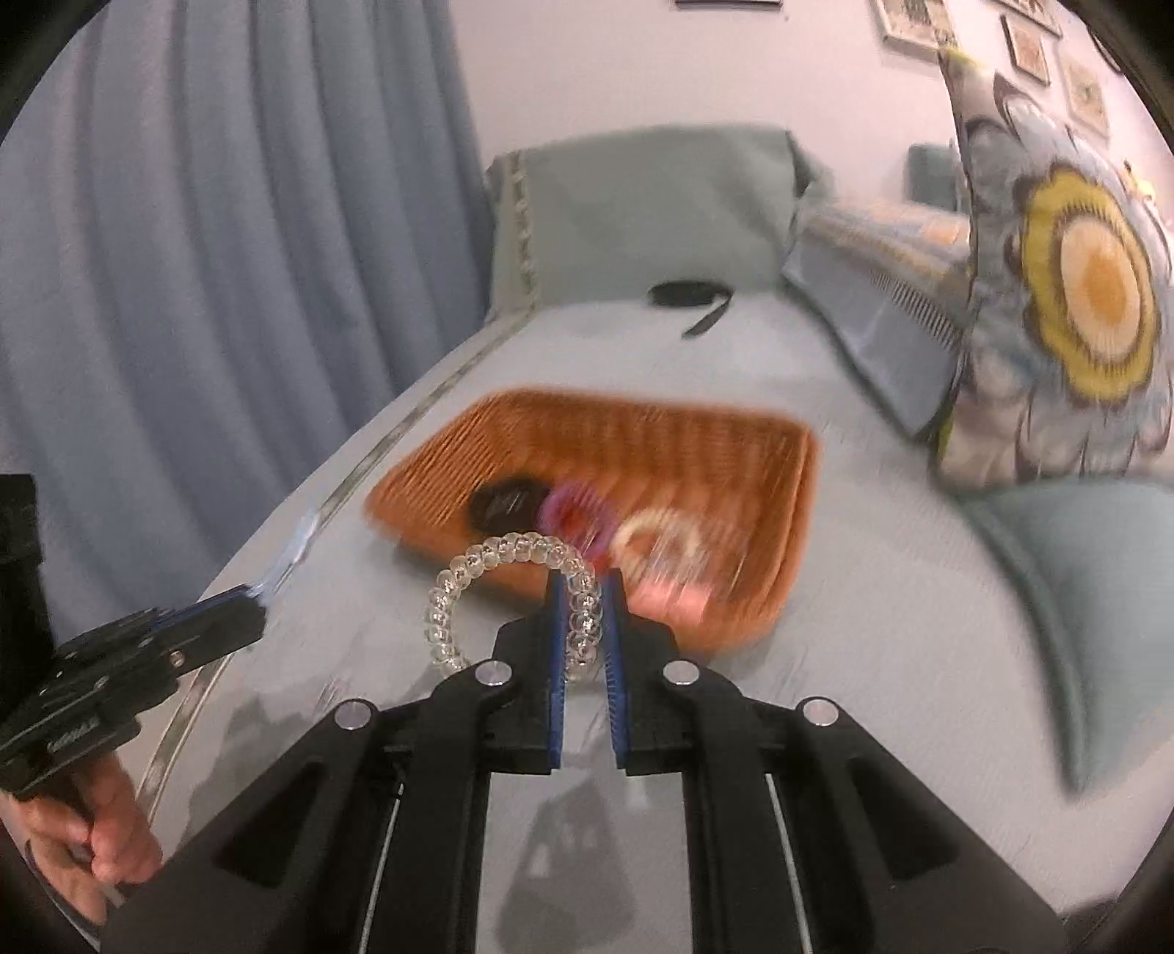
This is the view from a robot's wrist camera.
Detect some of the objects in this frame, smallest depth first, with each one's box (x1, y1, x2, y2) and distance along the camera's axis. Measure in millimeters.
1. black hair tie: [468, 476, 551, 536]; 283 mm
2. purple spiral hair tie: [539, 482, 617, 564]; 295 mm
3. orange wicker basket: [366, 390, 817, 653]; 319 mm

